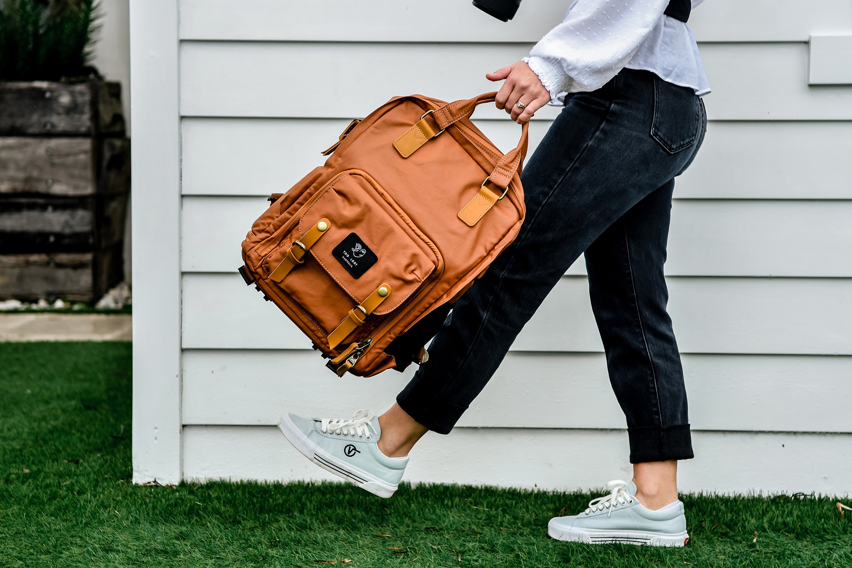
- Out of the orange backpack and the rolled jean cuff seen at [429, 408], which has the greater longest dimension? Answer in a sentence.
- The orange backpack is physically larger.
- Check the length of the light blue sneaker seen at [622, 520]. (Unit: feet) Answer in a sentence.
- It comes to about 0.9 feet.
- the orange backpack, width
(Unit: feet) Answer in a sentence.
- It's about 1.1 feet across.
